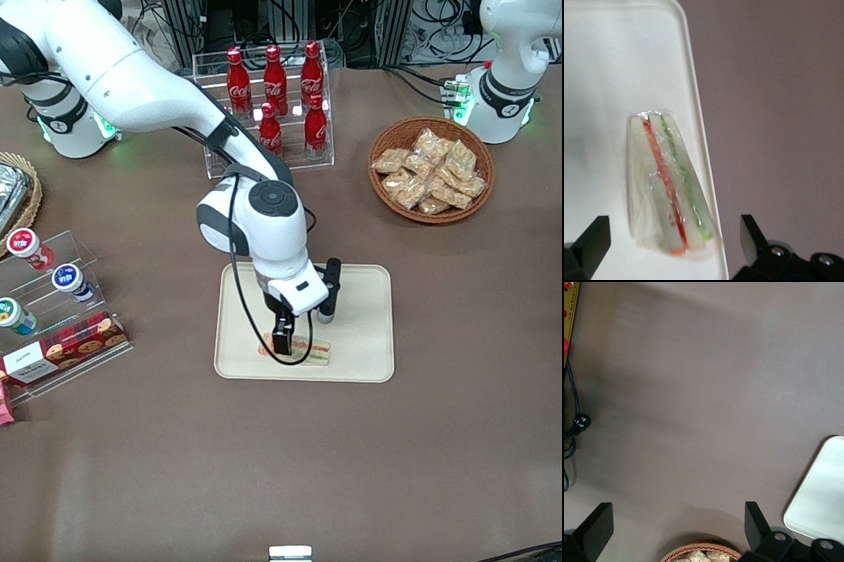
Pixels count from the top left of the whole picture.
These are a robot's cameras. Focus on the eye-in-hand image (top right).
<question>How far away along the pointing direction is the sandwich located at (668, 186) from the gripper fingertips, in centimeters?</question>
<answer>7.0 cm</answer>
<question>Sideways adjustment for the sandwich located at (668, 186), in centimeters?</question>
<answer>left by 1.3 cm</answer>
